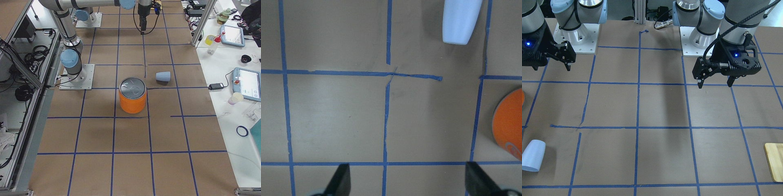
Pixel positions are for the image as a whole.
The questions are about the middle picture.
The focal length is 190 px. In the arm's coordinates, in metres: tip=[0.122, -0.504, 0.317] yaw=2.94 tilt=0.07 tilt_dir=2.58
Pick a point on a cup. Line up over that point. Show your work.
Cup: at (461, 22)
Spot straight below the gripper: (389, 105)
Offset right in the image ≈ 0.150 m
Offset up in the image ≈ 0.181 m
Image right, in the arm's axes = (cos(yaw), sin(yaw)) = (cos(2.94), sin(2.94)) = (-0.980, 0.200)
Image up, in the arm's axes = (-sin(yaw), cos(yaw)) = (-0.200, -0.980)
Move = offset right · image right + offset up · image up = 0.150 · (-0.980, 0.200) + 0.181 · (-0.200, -0.980) = (-0.183, -0.147) m
Target = tip + move = (0.122, -0.504) + (-0.183, -0.147) = (-0.061, -0.651) m
Distance to move = √((-0.183)² + (-0.147)²) = 0.235 m
Lined up to begin with (within 0.02 m)? 0.235 ≥ 0.02, so no
